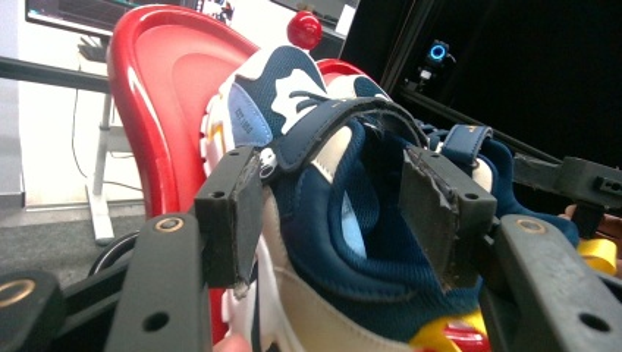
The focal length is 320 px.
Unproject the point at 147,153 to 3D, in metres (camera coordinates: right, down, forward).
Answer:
(-0.089, -0.012, 0.172)

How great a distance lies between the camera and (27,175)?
1.404 meters

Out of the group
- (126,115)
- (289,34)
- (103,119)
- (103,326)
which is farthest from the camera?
(103,119)

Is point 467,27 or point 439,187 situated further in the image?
point 467,27

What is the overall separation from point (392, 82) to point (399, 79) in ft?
0.116

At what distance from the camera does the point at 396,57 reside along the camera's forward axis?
1349 millimetres

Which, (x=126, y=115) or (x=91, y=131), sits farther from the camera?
(x=91, y=131)

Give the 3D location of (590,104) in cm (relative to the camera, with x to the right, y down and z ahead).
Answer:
(97.8, -25.0, 110.4)

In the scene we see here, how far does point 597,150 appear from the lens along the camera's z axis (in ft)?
3.593

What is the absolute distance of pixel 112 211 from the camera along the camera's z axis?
157.0cm

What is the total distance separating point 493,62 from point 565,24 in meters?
0.238

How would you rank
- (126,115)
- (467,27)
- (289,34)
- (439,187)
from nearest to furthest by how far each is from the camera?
(439,187), (126,115), (289,34), (467,27)

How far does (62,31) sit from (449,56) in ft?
4.982

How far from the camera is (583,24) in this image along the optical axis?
1087mm

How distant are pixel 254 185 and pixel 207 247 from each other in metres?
0.024

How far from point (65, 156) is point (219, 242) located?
198.7 cm

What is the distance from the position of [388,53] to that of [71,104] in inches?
59.42

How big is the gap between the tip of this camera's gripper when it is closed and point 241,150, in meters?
0.035

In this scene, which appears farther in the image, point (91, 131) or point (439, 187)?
point (91, 131)

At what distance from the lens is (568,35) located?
3.657 feet

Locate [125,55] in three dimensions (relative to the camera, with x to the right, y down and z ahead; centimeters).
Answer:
(-11.0, -7.2, 18.8)

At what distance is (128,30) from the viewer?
19.7 centimetres

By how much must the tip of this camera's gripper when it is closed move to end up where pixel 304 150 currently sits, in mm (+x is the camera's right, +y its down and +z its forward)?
(-13, -13, 23)

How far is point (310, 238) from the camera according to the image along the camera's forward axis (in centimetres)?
12.5

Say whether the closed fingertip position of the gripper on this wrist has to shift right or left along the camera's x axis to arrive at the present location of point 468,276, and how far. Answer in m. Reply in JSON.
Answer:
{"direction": "right", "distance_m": 0.031}

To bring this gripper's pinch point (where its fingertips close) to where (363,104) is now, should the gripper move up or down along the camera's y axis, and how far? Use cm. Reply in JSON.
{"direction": "up", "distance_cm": 3.6}

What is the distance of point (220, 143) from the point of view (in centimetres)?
18.3
